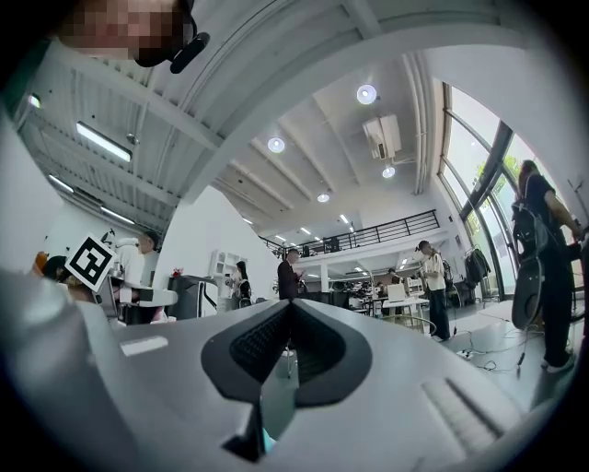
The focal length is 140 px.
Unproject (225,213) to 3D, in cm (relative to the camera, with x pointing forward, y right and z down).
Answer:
(361.6, -185.2, -49.1)

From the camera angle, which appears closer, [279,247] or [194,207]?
[194,207]

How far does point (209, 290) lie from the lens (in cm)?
177.9

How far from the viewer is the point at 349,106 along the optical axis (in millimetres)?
3143

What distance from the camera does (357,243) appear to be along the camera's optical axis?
5.623 meters

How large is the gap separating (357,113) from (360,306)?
5.755 meters

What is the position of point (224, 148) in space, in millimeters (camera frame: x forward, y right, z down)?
(1304, -742, -897)

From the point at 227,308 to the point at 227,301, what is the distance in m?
0.140

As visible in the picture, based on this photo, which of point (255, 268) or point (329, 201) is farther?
point (329, 201)

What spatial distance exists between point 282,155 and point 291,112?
170.7cm

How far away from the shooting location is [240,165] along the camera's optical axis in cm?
531.4

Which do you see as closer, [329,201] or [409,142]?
[409,142]

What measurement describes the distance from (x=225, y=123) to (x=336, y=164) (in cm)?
503.4

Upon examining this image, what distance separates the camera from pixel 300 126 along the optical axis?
3.972m

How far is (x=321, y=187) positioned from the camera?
6.543 metres

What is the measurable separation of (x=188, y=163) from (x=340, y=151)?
4.982 m

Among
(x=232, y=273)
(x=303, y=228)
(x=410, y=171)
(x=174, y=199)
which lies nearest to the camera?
(x=174, y=199)

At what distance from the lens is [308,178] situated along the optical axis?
6109 millimetres

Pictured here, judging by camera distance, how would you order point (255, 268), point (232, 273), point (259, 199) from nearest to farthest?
point (232, 273) < point (255, 268) < point (259, 199)

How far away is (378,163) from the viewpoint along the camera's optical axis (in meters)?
4.833

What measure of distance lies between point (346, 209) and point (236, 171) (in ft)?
17.040

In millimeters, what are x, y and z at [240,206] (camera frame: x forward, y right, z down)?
(7425, -2862, -1399)

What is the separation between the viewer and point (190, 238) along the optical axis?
247.6 cm
